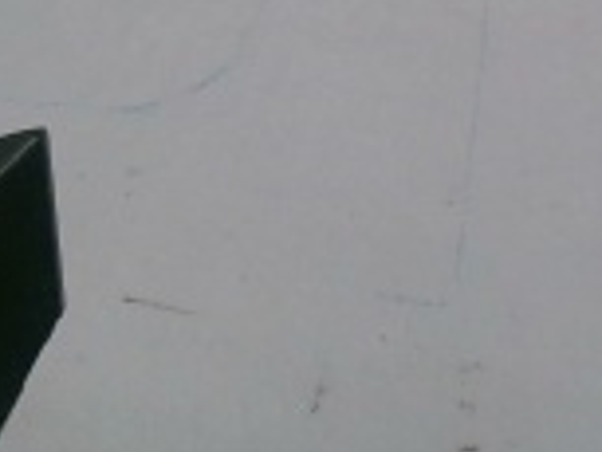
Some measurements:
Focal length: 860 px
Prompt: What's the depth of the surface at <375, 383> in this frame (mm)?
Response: 163 millimeters

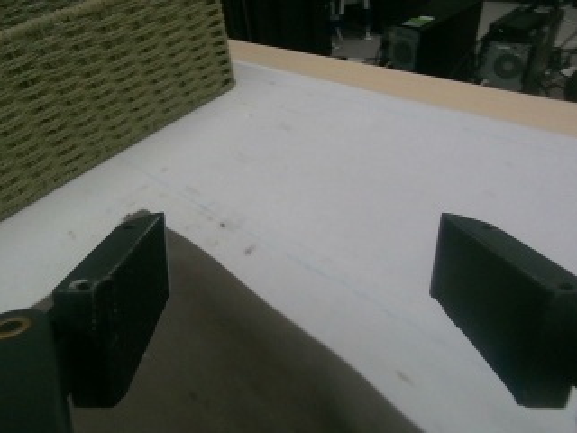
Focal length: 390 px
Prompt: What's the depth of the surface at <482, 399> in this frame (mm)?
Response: 168 millimeters

